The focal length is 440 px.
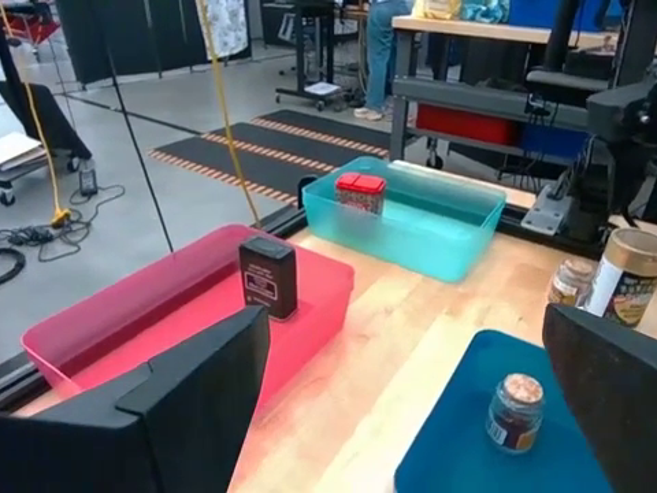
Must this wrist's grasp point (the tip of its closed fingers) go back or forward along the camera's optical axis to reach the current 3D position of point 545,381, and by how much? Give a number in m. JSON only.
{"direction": "forward", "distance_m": 0.262}

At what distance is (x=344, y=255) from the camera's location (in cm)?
61.9

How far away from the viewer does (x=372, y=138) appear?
12.218 ft

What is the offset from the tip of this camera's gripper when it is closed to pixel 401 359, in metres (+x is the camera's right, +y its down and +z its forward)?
(0.057, 0.095, 0.339)

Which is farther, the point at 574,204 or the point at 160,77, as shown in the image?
the point at 160,77

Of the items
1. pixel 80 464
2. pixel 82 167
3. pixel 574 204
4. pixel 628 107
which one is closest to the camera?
pixel 80 464

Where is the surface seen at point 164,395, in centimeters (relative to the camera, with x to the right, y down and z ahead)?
(-2.4, 2.2, 6.8)

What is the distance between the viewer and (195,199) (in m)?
2.760

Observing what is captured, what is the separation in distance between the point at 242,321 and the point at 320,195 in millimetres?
569

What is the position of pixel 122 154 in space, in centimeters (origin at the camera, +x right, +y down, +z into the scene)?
(-152.9, -69.0, 341.8)

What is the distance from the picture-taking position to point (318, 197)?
2.057 ft

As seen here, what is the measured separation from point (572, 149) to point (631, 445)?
2.413 meters

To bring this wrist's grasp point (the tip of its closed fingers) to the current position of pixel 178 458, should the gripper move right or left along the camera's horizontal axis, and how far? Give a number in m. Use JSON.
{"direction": "left", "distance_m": 0.042}

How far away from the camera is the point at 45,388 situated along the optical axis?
1.360 feet

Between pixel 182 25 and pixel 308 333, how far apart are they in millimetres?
6228

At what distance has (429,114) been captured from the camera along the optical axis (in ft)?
8.135

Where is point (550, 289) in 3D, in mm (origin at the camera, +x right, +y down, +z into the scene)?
(273, 53, 524)

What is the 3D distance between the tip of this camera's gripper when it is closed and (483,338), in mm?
307

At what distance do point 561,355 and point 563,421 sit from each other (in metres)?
0.346

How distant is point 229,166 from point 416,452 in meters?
3.103

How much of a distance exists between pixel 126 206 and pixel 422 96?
5.940 ft

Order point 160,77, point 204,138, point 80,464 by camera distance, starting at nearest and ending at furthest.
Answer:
1. point 80,464
2. point 204,138
3. point 160,77

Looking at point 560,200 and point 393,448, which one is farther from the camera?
point 560,200

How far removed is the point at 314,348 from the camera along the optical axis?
0.446 metres

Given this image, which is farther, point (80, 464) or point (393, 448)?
point (393, 448)

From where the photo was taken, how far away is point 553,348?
98mm

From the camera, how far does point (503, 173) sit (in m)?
2.645
